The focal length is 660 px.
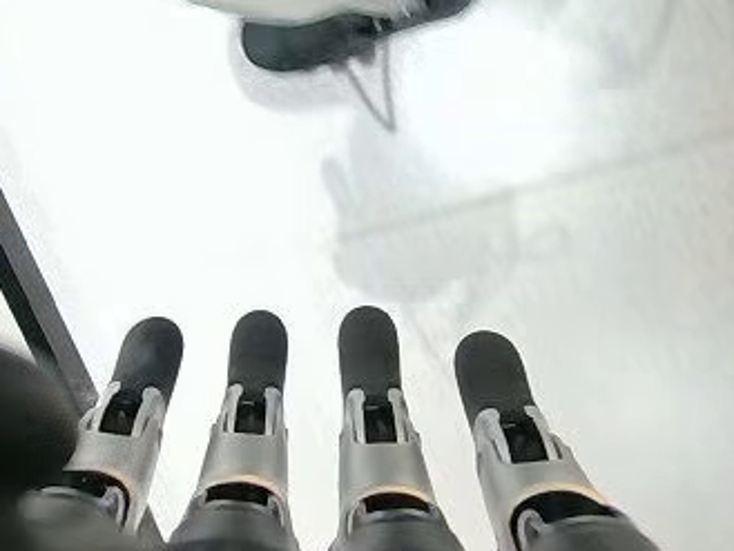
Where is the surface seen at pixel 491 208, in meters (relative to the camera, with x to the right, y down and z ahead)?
(0.098, -0.052, 0.570)

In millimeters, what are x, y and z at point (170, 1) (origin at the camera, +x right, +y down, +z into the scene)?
(-159, -220, 541)

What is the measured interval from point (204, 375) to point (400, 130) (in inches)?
11.66

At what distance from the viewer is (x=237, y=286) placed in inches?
23.96

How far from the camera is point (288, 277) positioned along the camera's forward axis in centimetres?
60.1

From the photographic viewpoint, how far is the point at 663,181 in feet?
1.810

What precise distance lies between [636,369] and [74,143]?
523 millimetres

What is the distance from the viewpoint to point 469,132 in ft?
1.817

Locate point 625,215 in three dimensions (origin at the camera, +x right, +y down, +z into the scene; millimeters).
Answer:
(195, -44, 561)

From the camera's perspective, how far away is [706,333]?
0.581 m

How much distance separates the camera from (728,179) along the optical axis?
0.547 metres

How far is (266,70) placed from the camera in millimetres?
548

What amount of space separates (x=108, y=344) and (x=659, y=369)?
1.639ft

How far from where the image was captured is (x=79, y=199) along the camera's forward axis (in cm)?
59.2

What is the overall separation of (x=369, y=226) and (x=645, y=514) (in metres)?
0.365

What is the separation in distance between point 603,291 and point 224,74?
356 millimetres

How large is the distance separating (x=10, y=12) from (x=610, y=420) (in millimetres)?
624

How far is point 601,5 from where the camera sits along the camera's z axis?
521mm
